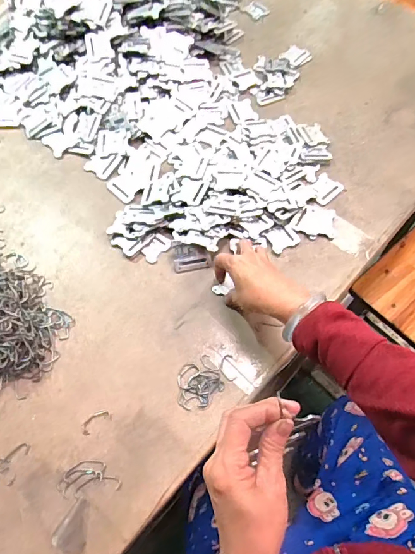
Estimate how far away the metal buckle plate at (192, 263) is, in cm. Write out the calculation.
Endpoints: (173, 267), (211, 260)
Actual span ≈ 5.3 cm
Span in pixels = √((211 − 173)² + (267 − 260)²) = 39 px
Focal length ≈ 390 px
Depth = focal length × actual span ÷ span in pixels = 390 × 5.3 ÷ 39 = 53.0 cm
